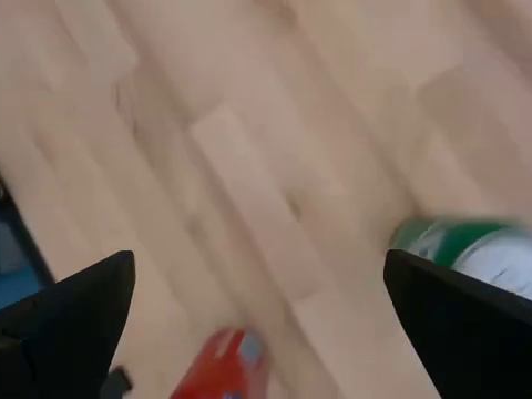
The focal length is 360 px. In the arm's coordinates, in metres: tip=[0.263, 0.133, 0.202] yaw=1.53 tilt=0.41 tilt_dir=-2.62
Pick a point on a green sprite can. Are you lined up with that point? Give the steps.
Green sprite can: at (492, 249)
Where the gripper would land: (296, 219)
Offset right in the image ~ 0.104 m
Offset up in the image ~ -0.007 m
Image right, in the arm's axes = (cos(yaw), sin(yaw)) = (cos(1.53), sin(1.53)) = (0.041, 0.999)
Image up, in the arm's axes = (-sin(yaw), cos(yaw)) = (-0.999, 0.041)
Move = offset right * image right + offset up * image up = 0.104 * (0.041, 0.999) + (-0.007) * (-0.999, 0.041) = (0.011, 0.104) m
New position = tip + move = (0.263, 0.133) + (0.011, 0.104) = (0.274, 0.237) m
Length of the move = sqrt(0.011**2 + 0.104**2) = 0.105 m
Lined up (within 0.02 m)? 0.105 >= 0.02, so no
